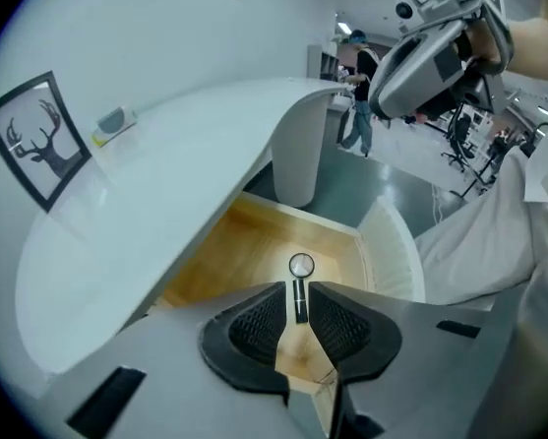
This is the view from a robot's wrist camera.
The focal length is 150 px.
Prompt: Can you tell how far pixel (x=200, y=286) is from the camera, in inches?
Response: That's 10.6 inches.

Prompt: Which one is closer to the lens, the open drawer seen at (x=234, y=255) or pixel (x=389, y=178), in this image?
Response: I'd say the open drawer seen at (x=234, y=255).

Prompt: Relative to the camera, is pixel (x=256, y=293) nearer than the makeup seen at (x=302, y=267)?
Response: Yes

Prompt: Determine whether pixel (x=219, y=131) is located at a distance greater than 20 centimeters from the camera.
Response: No

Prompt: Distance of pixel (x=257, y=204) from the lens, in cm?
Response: It's roughly 26.1 centimeters from the lens.

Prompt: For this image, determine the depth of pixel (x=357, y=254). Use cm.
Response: Looks like 20.1 centimeters.

